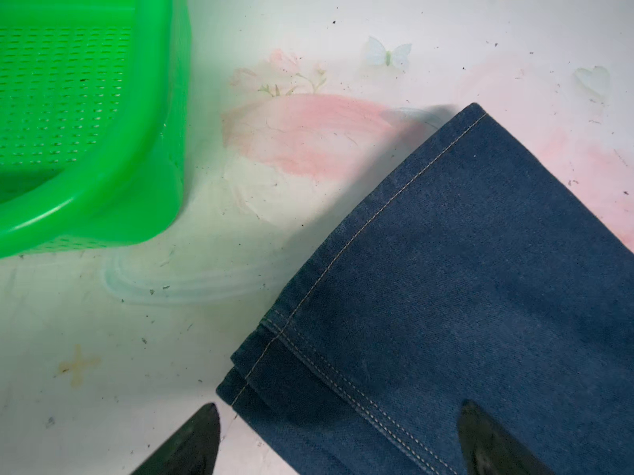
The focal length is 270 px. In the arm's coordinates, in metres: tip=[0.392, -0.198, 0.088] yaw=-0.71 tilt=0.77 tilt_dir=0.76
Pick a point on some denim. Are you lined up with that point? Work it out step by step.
Denim: at (469, 291)
Going straight down, the gripper lands at: (333, 376)
Offset right in the image ≈ 0.084 m
Offset up in the image ≈ 0.043 m
Image right, in the arm's axes = (cos(yaw), sin(yaw)) = (cos(-0.71), sin(-0.71)) = (0.758, -0.652)
Image up, in the arm's axes = (-sin(yaw), cos(yaw)) = (0.652, 0.758)
Move = offset right * image right + offset up * image up = 0.084 * (0.758, -0.652) + 0.043 * (0.652, 0.758) = (0.092, -0.022) m
New position = tip + move = (0.392, -0.198) + (0.092, -0.022) = (0.484, -0.220) m
Length of the move = sqrt(0.092^2 + (-0.022)^2) = 0.095 m
Lined up (within 0.02 m)? 0.095 >= 0.02, so no
